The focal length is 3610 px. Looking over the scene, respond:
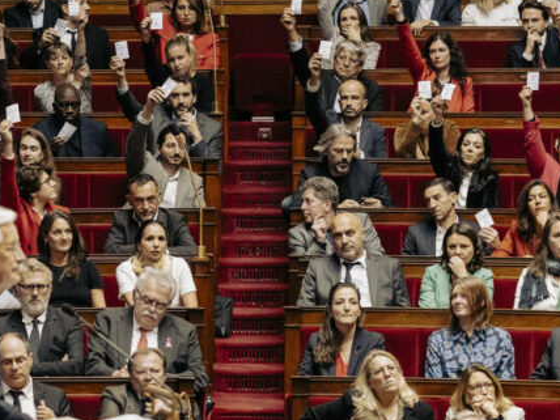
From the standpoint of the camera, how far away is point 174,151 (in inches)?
511

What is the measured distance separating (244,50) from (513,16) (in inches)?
63.7

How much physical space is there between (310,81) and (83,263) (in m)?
2.55

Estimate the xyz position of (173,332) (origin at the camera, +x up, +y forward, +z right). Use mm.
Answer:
(-375, 10981, -325)

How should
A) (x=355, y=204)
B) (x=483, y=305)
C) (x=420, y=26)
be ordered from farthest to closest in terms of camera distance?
1. (x=420, y=26)
2. (x=355, y=204)
3. (x=483, y=305)

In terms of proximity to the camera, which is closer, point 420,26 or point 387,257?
point 387,257

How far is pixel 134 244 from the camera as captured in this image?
1238 cm

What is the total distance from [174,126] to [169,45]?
84cm

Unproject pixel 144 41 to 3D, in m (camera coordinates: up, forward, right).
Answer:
(0.67, 14.20, -0.53)

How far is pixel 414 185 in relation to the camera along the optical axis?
44.4 ft

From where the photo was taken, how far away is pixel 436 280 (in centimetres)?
1160

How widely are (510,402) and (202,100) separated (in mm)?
4346

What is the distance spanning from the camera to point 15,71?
581 inches

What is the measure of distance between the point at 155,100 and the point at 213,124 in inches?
44.9

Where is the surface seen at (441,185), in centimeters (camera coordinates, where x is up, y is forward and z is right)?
(8, 1219, 55)

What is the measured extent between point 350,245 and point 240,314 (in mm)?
1856

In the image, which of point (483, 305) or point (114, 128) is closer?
point (483, 305)

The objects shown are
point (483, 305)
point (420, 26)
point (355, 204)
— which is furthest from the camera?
point (420, 26)

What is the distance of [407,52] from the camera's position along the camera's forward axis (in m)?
14.7

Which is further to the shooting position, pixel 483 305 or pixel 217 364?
pixel 217 364

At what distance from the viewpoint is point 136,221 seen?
12.3 meters

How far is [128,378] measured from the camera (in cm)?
1024

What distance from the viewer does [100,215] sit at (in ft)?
41.9
